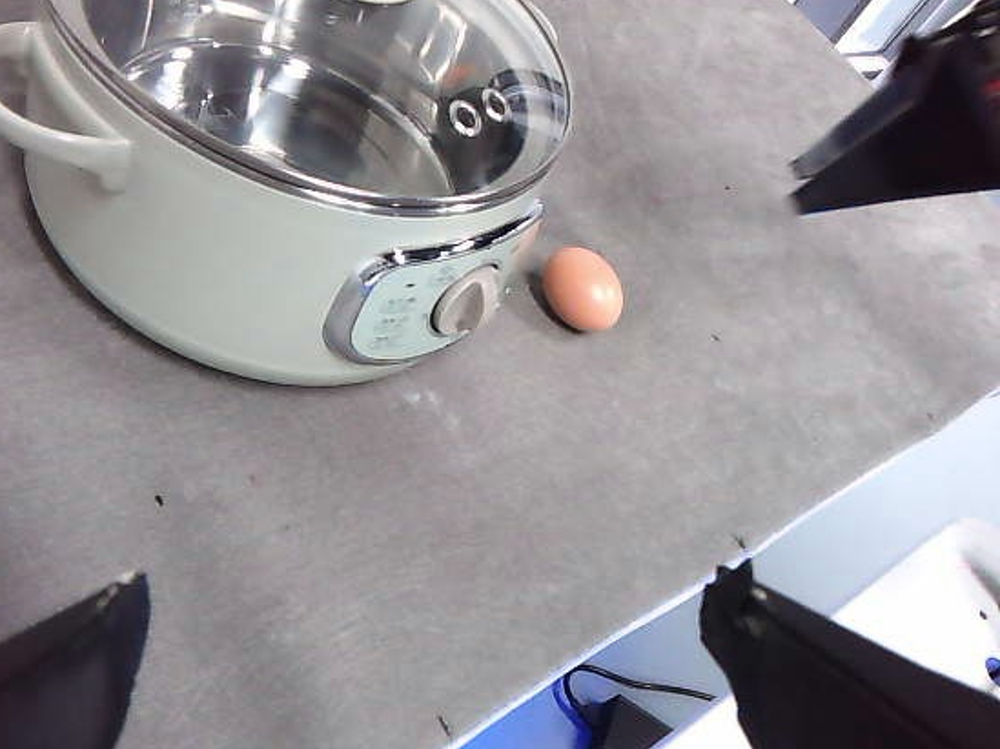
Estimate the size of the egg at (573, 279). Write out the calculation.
True size: about 5.8 cm
Edges: (551, 257), (615, 322)
Size in the image = sqrt((615 - 551)^2 + (322 - 257)^2) = 91 px
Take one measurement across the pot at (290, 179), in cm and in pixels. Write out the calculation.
True size: about 22.8 cm
Edges: (30, 188), (536, 188)
Size in the image = 536 - 30 = 506 px
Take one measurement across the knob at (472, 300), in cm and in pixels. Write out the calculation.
True size: about 3.8 cm
Edges: (435, 329), (499, 281)
Size in the image = sqrt((499 - 435)^2 + (329 - 281)^2) = 80 px
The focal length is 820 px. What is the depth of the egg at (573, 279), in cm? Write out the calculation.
Distance from the camera = focal length * true size / size in the image = 820 * 5.8 / 91 = 52.3 cm
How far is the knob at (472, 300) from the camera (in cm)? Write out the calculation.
Distance from the camera = focal length * true size / size in the image = 820 * 3.8 / 80 = 39.0 cm
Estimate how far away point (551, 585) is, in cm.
41.6
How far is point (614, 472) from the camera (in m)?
0.47
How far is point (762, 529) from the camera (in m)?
0.49
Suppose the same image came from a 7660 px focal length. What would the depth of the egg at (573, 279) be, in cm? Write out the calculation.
Distance from the camera = focal length * true size / size in the image = 7660 * 5.8 / 91 = 488.2 cm
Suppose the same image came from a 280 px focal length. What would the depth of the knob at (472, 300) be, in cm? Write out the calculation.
Distance from the camera = focal length * true size / size in the image = 280 * 3.8 / 80 = 13.3 cm
